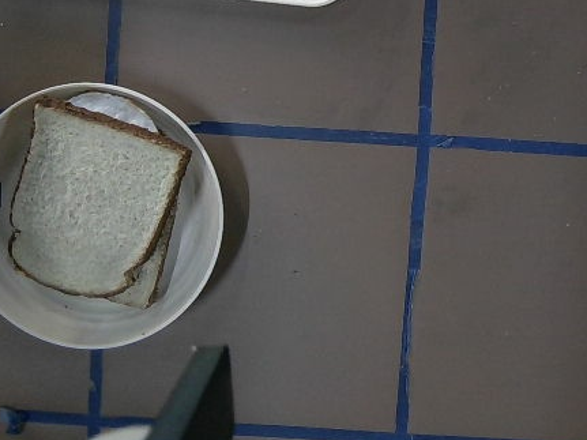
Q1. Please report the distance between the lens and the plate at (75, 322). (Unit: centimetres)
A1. 48.9 centimetres.

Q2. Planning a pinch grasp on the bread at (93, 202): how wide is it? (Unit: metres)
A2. 0.107 metres.

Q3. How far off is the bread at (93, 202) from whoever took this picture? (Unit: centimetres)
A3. 45.4 centimetres.

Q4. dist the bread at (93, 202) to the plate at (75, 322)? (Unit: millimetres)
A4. 107 millimetres.

